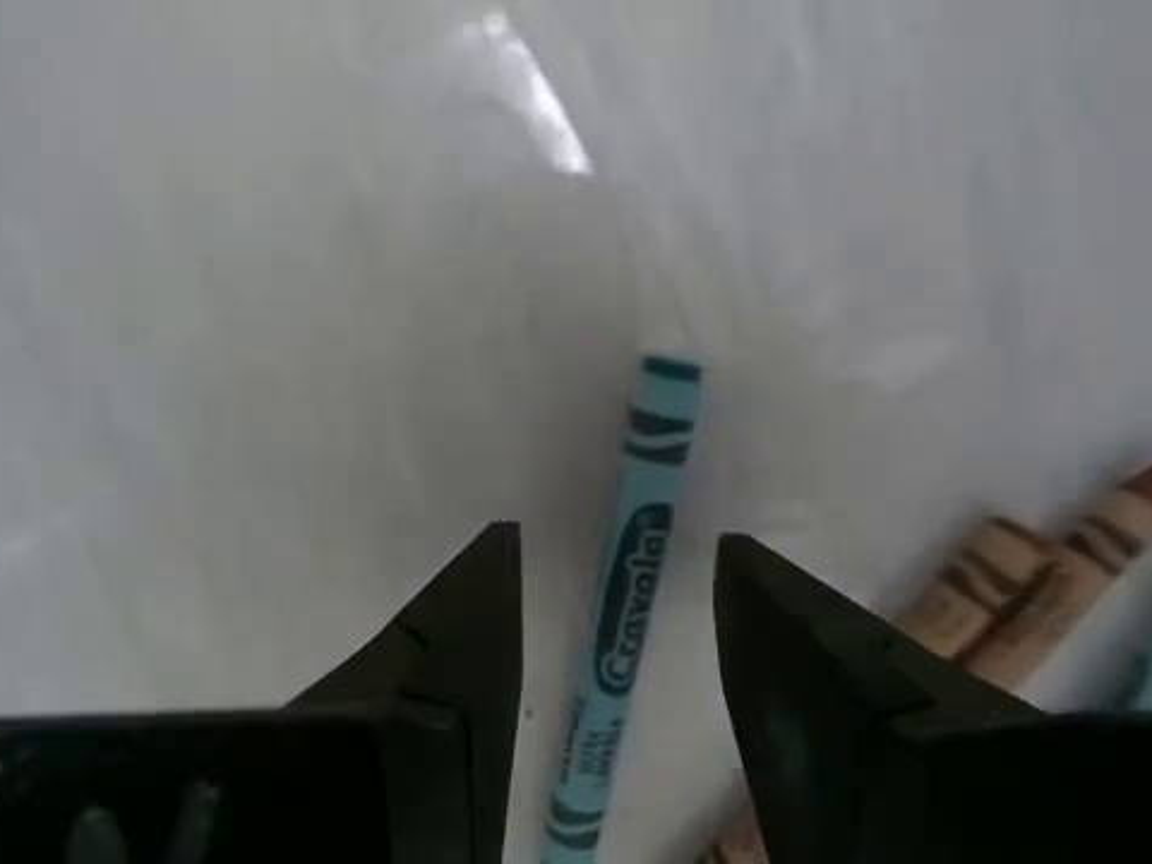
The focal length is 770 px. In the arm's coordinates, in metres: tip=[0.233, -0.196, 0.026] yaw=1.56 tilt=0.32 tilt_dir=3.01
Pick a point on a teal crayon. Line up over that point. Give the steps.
Teal crayon: pixel (630, 577)
Going straight down, the gripper lands at: (623, 562)
Gap right in the picture ≈ 0.001 m
Gap up in the picture ≈ -0.002 m
Picture right, in the arm's axes = (cos(yaw), sin(yaw)) = (cos(1.56), sin(1.56)) = (0.011, 1.000)
Picture up, in the arm's axes = (-sin(yaw), cos(yaw)) = (-1.000, 0.011)
Move = gap right × picture right + gap up × picture up = 0.001 × (0.011, 1.000) + (-0.002) × (-1.000, 0.011) = (0.002, 0.001) m
Goal = tip + move = (0.233, -0.196) + (0.002, 0.001) = (0.235, -0.195) m
Distance to move = √(0.002² + 0.001²) = 0.002 m
Lined up before moving (within 0.02 m)? 0.002 < 0.02, so yes
